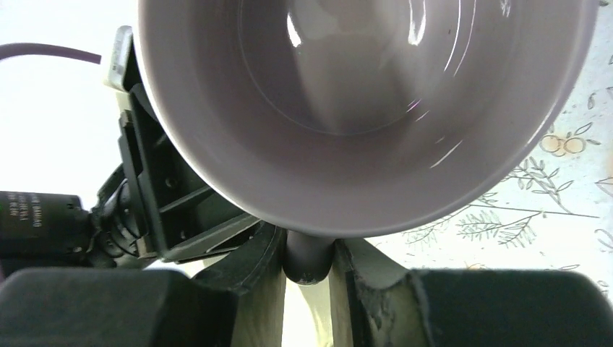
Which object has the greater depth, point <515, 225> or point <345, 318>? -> point <515, 225>
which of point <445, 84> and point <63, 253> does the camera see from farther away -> point <63, 253>
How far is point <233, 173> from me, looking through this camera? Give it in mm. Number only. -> 89
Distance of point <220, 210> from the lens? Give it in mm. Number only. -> 155
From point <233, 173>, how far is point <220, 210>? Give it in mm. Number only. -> 72
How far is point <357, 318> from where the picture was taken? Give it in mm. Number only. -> 60
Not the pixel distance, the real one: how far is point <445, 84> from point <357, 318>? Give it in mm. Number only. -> 83
